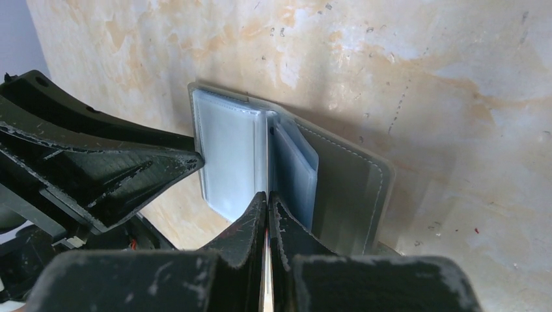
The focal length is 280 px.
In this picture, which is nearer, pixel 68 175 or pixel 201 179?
pixel 68 175

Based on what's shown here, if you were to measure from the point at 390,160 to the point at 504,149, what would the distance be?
0.04m

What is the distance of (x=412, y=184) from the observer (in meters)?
0.12

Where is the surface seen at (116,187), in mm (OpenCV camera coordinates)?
(-108, 20, 190)

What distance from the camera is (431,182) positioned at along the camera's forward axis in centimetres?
11.8

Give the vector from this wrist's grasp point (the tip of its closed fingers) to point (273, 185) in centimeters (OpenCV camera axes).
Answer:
(0.2, -0.4, 1.7)

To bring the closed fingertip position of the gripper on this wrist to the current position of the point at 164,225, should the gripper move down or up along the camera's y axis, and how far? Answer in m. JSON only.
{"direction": "down", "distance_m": 0.066}

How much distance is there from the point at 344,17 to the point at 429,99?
5.0 centimetres

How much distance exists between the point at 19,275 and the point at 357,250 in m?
0.39

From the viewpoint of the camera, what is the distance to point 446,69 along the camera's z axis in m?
0.10

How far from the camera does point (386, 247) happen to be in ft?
0.47

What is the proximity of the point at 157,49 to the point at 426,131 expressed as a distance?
212 mm

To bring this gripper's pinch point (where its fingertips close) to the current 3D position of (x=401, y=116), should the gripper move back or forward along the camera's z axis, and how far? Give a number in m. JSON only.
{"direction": "back", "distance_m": 0.032}

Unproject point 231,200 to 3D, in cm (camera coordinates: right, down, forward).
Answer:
(-3.2, 3.1, 20.3)

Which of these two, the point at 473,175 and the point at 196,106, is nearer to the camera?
the point at 473,175

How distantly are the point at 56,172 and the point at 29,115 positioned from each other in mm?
36

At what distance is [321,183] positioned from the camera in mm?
154

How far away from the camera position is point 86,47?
0.34 m

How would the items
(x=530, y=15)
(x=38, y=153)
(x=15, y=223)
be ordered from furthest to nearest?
(x=15, y=223)
(x=38, y=153)
(x=530, y=15)

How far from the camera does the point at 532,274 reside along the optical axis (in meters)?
0.10

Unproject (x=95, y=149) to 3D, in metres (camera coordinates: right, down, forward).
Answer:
(-0.109, -0.005, 0.168)

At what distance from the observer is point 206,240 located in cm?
28.7

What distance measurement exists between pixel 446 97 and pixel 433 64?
0.01 metres

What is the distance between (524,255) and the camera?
0.10 metres

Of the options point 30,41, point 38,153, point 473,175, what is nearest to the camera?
point 473,175

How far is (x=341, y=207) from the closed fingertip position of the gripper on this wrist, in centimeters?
3.9
